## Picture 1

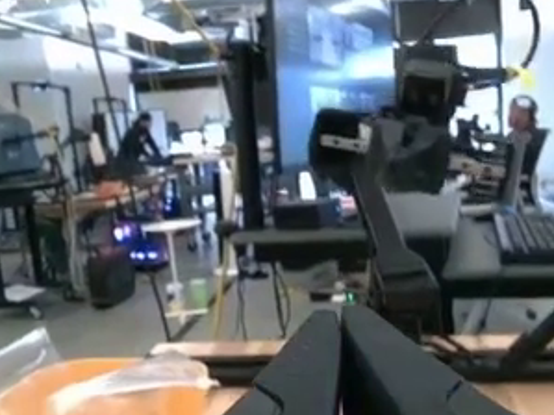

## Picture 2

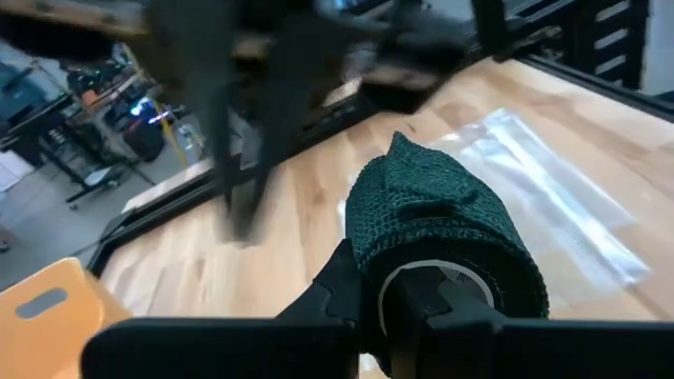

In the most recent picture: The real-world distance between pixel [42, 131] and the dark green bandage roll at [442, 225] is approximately 4.47 metres.
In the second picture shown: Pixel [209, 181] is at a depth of 0.60 metres.
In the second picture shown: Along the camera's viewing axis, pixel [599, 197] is 0.27 metres out.
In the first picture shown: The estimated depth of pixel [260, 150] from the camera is 1.34 metres.
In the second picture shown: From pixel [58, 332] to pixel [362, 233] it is 0.45 metres.
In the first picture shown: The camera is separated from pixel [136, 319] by 4.02 metres.
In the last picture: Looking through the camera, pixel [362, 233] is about 0.10 metres away.
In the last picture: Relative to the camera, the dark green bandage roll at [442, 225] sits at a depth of 0.09 metres.
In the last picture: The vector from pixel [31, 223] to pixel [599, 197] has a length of 5.19 metres.
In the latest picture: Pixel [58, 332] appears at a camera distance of 0.38 metres.
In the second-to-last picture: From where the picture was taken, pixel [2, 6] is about 5.50 metres away.
